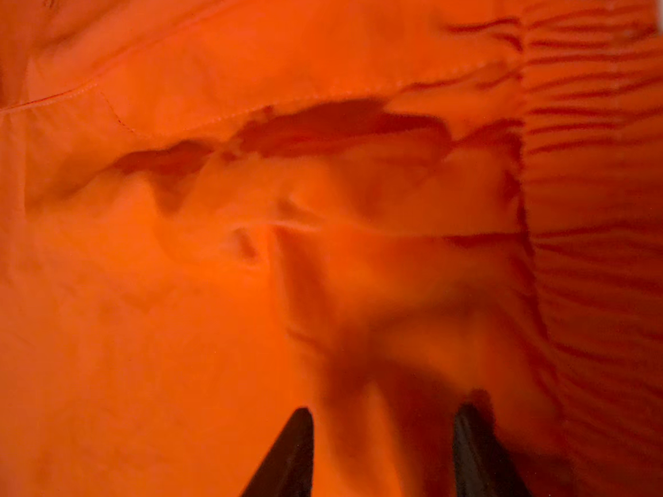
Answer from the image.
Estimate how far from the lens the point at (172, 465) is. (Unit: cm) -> Roughly 16.4 centimetres from the viewpoint.
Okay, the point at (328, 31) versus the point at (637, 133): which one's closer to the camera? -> the point at (637, 133)
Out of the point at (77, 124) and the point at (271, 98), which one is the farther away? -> The point at (77, 124) is further.
